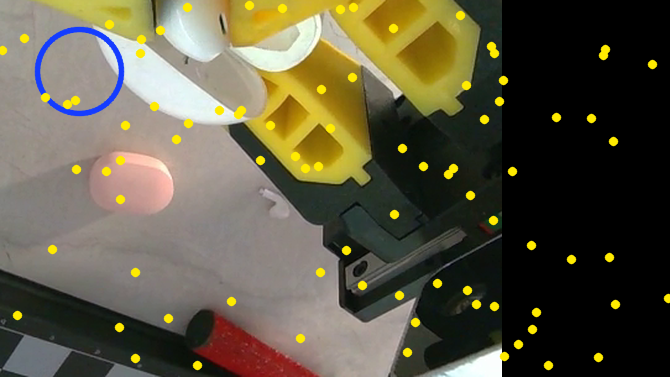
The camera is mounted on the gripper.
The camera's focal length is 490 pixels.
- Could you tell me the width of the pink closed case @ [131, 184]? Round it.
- about 6cm
